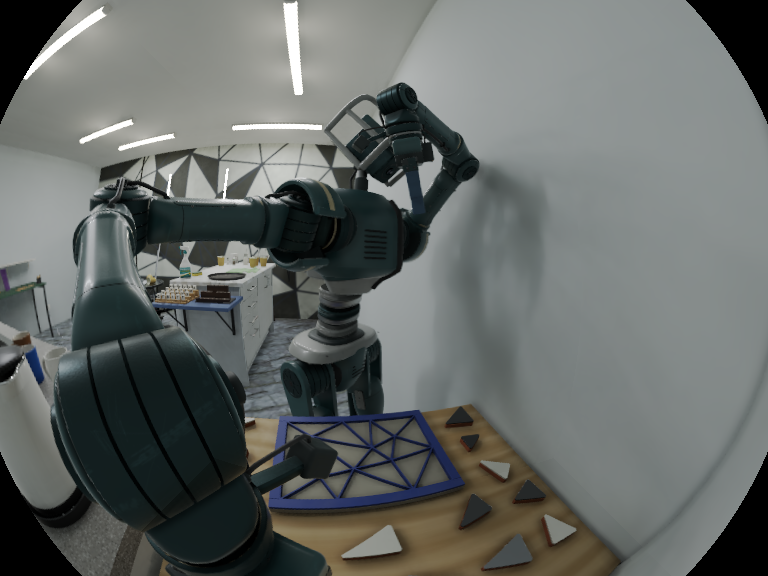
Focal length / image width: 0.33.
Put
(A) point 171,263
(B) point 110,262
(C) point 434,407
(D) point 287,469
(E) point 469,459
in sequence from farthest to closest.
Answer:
(A) point 171,263 → (C) point 434,407 → (E) point 469,459 → (D) point 287,469 → (B) point 110,262

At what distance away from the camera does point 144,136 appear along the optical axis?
185.1 cm

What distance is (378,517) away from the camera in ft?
0.935

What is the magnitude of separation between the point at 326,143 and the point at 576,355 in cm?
387.7

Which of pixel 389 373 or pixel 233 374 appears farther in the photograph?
pixel 389 373

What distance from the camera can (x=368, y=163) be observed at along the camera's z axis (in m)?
0.512

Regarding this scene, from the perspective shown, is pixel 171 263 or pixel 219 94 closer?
pixel 219 94

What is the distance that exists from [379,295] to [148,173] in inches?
176.58

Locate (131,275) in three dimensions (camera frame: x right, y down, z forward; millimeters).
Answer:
(-126, -6, 80)

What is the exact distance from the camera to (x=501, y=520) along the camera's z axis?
0.259m

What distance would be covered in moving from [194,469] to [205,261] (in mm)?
4186

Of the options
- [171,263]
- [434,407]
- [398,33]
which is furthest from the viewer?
[171,263]

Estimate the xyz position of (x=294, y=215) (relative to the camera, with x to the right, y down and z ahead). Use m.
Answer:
(-0.150, -0.122, 0.393)

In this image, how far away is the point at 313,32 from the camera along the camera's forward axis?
1003 mm

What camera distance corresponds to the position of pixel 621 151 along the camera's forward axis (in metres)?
0.223

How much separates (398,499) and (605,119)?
0.720 m

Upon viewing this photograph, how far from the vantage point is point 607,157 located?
25.3 centimetres

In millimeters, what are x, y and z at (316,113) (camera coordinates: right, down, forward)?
(-758, -1960, 2285)

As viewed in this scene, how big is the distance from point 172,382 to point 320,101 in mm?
2819

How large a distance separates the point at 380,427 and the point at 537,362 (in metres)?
0.362

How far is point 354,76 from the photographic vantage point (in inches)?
62.72

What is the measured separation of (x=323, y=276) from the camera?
1.922 feet

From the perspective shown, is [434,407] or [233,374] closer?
[233,374]
